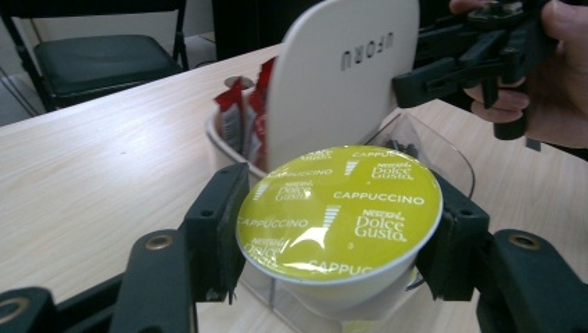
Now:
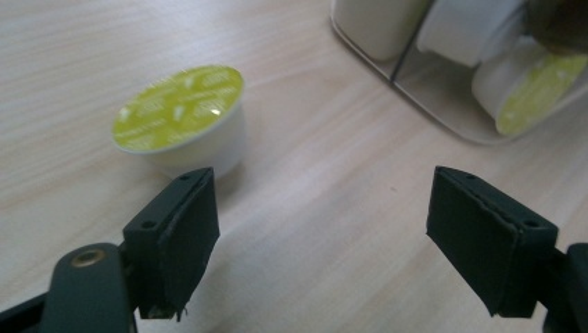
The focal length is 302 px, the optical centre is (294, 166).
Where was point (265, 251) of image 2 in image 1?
out of view
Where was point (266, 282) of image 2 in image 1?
out of view
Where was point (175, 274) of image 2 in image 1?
on the gripper
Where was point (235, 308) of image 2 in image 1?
out of view
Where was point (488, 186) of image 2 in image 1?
on the gripper
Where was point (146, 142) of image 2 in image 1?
moved
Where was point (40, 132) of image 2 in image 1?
out of view
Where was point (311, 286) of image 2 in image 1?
out of view
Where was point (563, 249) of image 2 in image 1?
out of view
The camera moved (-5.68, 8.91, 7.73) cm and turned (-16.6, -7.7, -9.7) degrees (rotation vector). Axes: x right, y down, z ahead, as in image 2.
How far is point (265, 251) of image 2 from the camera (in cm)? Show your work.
Match in image 1: out of view, so can't triangulate
Estimated depth ≈ 12.7 cm
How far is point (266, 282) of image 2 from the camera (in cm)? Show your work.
Match in image 1: out of view, so can't triangulate
Estimated depth ≈ 12.2 cm
